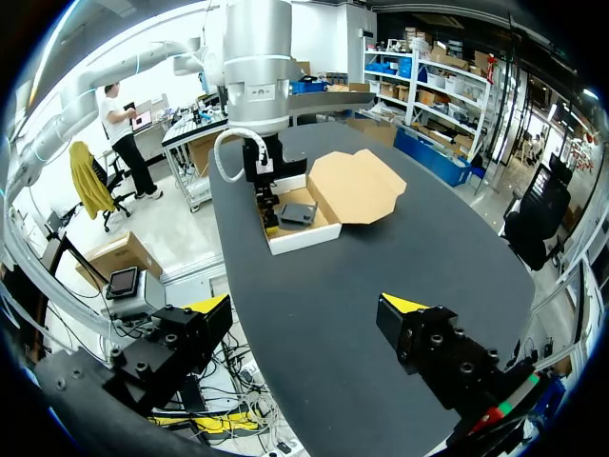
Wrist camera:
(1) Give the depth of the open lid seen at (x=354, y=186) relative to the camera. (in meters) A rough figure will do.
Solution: About 0.42 m
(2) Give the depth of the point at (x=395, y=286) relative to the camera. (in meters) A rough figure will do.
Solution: About 0.33 m
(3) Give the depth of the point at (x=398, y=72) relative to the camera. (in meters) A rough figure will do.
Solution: About 2.16 m
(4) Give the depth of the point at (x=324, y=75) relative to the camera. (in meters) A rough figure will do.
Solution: About 2.76 m
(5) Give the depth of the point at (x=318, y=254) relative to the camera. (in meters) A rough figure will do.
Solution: About 0.38 m
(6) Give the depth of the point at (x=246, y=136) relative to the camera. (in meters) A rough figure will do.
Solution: About 0.27 m
